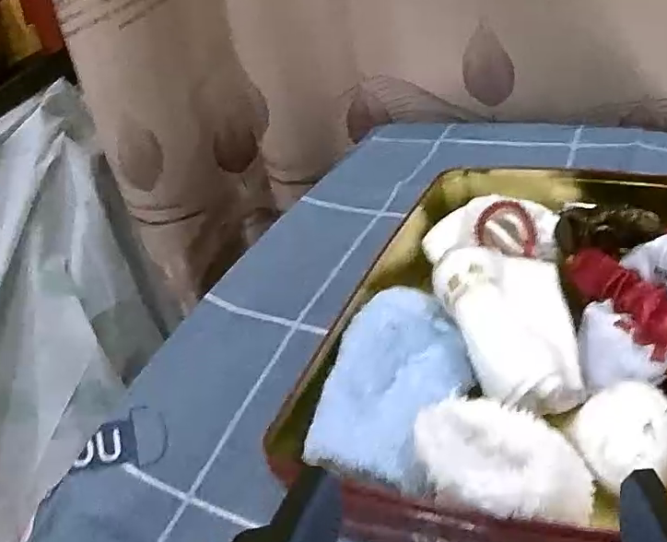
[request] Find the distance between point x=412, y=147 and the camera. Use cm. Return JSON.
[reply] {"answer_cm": 50.1}
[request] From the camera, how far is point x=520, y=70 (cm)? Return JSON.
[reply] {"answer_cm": 45.9}
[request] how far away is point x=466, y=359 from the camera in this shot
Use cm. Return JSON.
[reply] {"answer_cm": 24.9}
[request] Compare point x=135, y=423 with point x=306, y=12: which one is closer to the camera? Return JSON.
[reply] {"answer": "point x=135, y=423"}
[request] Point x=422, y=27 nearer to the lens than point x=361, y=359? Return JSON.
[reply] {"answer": false}
